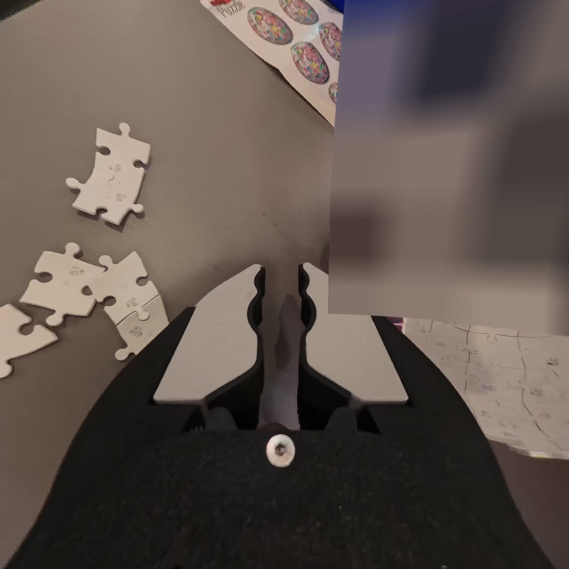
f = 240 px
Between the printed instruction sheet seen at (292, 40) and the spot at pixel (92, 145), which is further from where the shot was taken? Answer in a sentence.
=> The farther one is the printed instruction sheet seen at (292, 40).
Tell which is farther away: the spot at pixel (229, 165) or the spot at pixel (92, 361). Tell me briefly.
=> the spot at pixel (229, 165)
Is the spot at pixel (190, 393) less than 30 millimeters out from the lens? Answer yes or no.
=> No
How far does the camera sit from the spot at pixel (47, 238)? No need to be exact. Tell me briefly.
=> Around 124 millimeters.
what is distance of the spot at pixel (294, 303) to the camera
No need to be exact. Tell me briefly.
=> About 170 millimeters from the camera.
